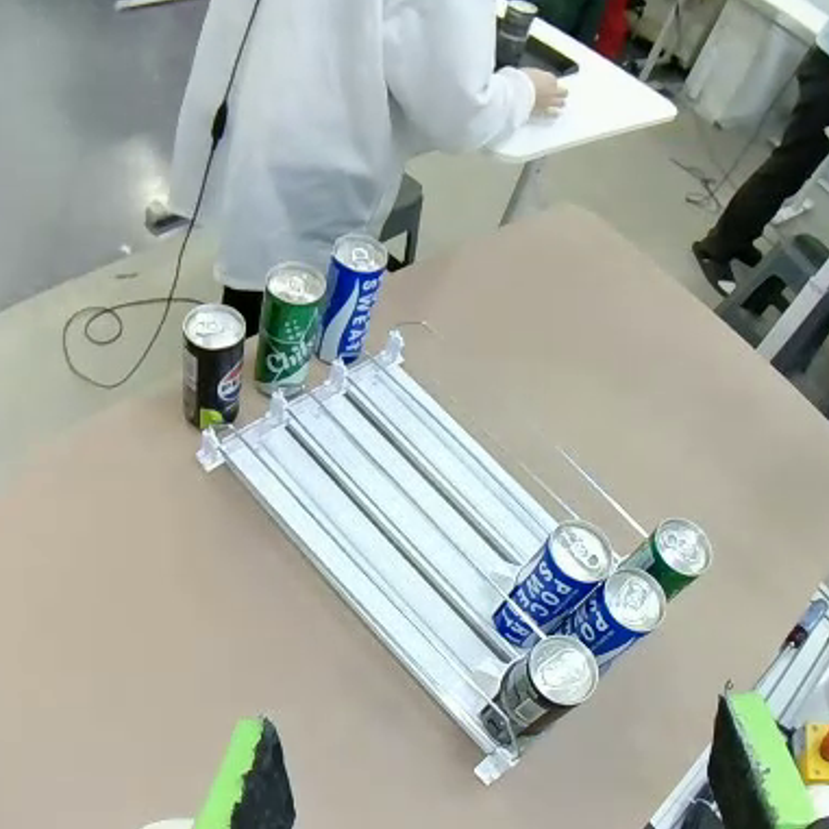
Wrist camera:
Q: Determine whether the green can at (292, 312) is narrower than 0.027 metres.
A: No
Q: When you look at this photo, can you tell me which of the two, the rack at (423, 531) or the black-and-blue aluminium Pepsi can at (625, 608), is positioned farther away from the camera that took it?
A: That would be the rack.
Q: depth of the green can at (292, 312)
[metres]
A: The camera is 0.649 metres from the green can at (292, 312).
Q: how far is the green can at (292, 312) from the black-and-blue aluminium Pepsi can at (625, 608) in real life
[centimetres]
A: It's about 36.4 centimetres.
